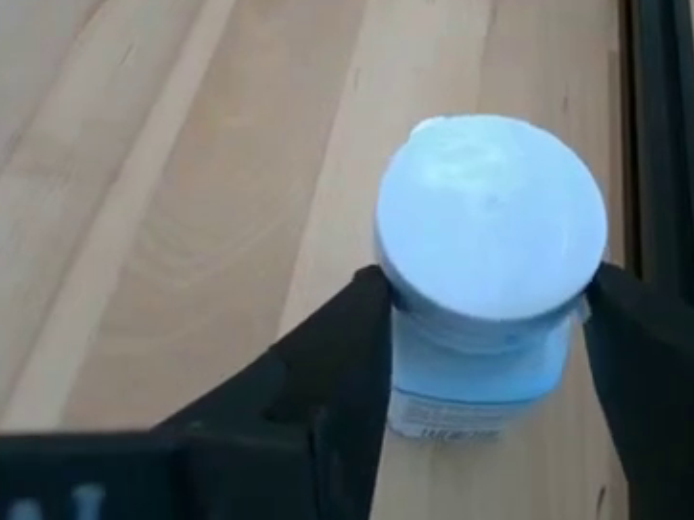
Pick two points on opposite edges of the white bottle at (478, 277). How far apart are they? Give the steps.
Real size: about 3.1 cm
Edges: (390, 277), (591, 277)
Size in the image = 591 - 390 = 201 px
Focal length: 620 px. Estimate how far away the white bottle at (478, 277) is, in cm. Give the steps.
Depth = focal length * real size / size in the image = 620 * 3.1 / 201 = 9.6 cm
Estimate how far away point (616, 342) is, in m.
0.095
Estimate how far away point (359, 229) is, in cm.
19.1
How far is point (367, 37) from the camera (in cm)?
23.1
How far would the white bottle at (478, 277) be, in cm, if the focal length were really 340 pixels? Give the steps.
Depth = focal length * real size / size in the image = 340 * 3.1 / 201 = 5.2 cm
